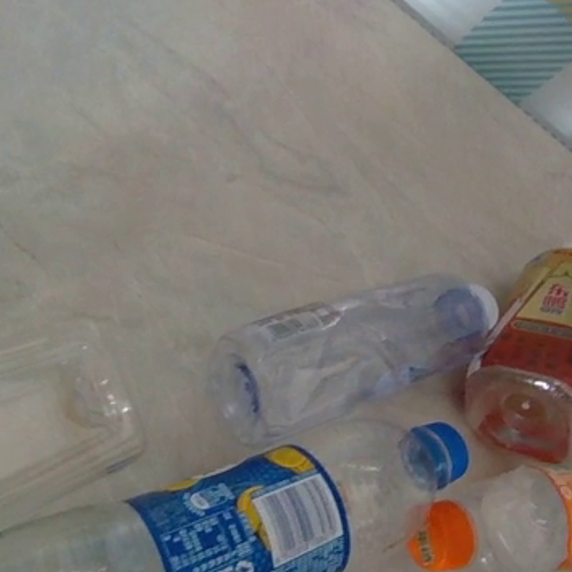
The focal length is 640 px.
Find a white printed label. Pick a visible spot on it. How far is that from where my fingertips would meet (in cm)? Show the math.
Where the fingertips would meet: pixel (291, 489), depth ≈ 9.3 cm
White printed label: pixel (301, 517), depth ≈ 23.8 cm
Forward = object depth - fingertip depth = 23.8 - 9.3 = 14.5 cm
Right of the fingertips ≈ 0.5 cm
Down from the fingertips ≈ 6.6 cm
Distance = √(forward² + right² + down²) = √(14.5² + 0.5² + 6.6²) = 15.9 cm
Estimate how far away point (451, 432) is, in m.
0.318
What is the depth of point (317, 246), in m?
0.385
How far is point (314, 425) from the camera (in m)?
0.284
